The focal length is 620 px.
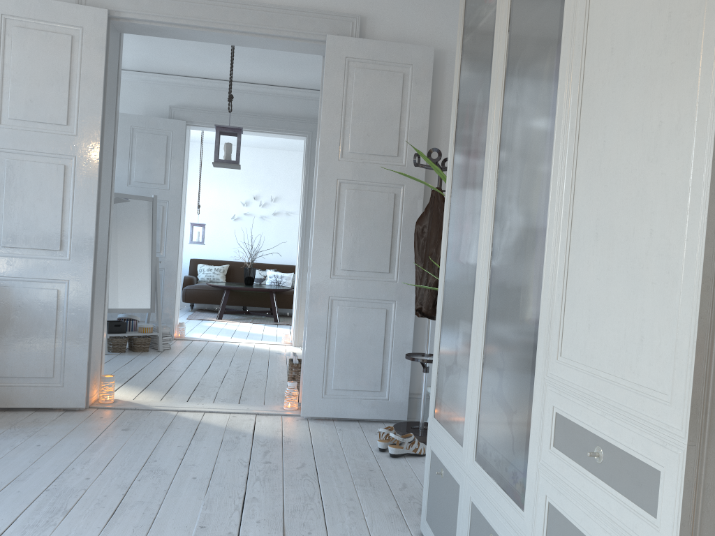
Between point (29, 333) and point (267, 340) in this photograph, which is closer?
point (29, 333)

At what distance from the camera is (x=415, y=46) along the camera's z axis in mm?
3795

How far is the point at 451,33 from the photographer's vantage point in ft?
12.8

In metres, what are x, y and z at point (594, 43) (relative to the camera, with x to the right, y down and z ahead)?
(0.47, -0.47, 1.24)

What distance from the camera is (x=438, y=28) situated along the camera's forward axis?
3893mm

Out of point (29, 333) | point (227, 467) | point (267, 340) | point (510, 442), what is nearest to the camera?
point (227, 467)

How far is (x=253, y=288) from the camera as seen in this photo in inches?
348

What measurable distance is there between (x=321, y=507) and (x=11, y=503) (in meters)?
1.17

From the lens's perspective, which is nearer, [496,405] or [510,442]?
[510,442]

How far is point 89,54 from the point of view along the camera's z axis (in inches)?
140

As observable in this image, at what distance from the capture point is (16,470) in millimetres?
2660

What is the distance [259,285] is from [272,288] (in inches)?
30.9

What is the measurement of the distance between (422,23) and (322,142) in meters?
1.00

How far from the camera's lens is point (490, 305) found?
4003mm

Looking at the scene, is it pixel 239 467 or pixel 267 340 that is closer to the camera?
pixel 239 467

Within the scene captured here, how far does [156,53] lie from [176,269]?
2172 mm

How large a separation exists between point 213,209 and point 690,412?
33.6 feet

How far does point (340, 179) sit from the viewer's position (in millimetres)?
3774

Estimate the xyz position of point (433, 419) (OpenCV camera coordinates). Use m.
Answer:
(0.28, 0.51, 2.25)

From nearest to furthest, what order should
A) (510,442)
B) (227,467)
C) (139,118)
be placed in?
(227,467) < (510,442) < (139,118)

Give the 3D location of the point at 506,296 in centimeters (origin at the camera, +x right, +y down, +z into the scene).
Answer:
(93, 11, 387)

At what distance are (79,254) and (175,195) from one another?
121 inches

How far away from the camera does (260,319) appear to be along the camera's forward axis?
9297 mm
